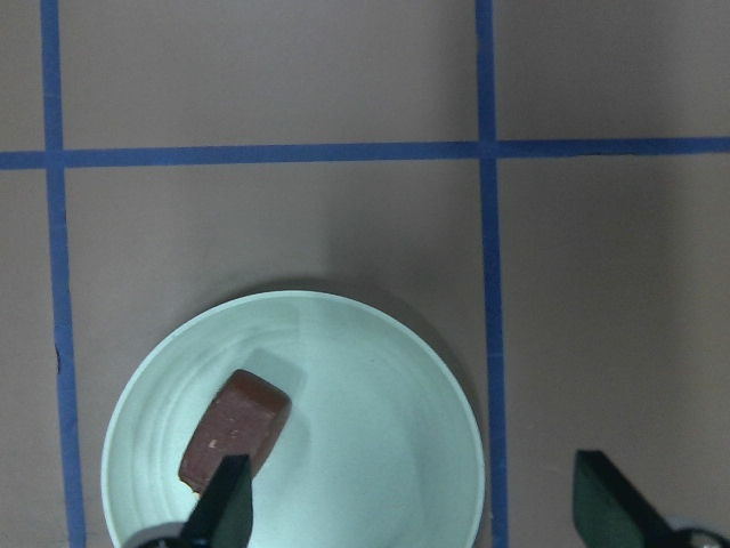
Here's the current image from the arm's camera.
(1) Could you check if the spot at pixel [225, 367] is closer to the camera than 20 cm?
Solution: No
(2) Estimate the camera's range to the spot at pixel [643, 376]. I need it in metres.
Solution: About 0.31 m
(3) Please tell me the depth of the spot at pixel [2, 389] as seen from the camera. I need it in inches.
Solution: About 12 in
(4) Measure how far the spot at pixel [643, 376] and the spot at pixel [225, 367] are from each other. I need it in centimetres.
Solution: About 24 cm
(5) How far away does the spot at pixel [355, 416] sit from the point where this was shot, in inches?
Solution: About 12 in
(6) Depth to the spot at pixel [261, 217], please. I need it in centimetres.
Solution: About 30 cm
